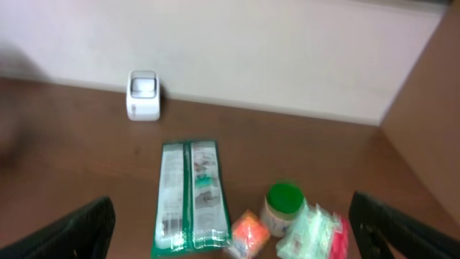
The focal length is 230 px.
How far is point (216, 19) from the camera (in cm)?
64.0
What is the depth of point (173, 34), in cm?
67.1
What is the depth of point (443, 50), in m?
0.591
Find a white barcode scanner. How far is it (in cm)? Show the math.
Position in the image: (142, 88)
Edge pixels: (126, 95), (159, 95)
Size in the image = 159 − 126 = 33 px
Physical size ≈ 8.9 cm
Depth = focal length × physical size / size in the image = 230 × 8.9 / 33 = 62.0 cm
